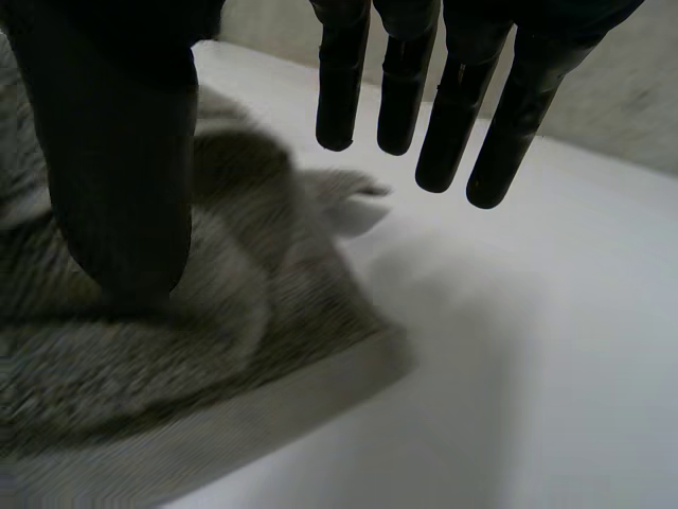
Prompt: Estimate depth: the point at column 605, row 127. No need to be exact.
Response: 53 cm.

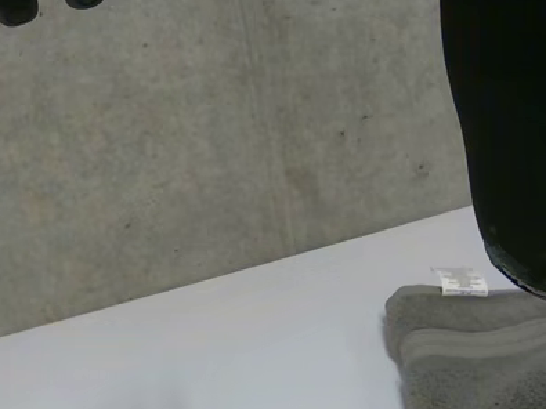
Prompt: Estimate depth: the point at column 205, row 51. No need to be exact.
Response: 67 cm.

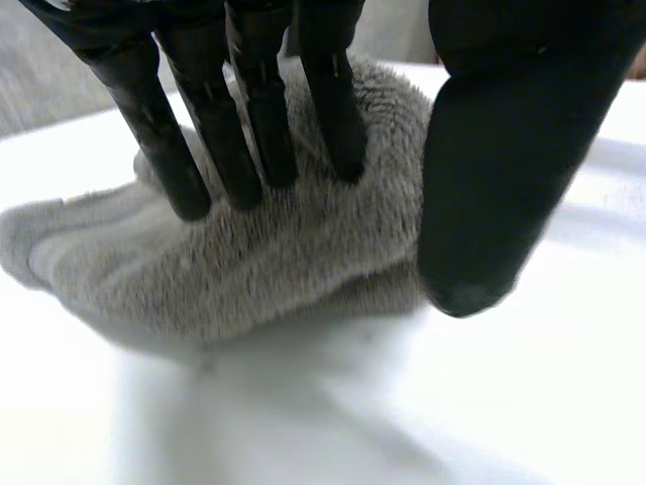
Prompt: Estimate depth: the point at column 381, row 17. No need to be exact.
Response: 111 cm.

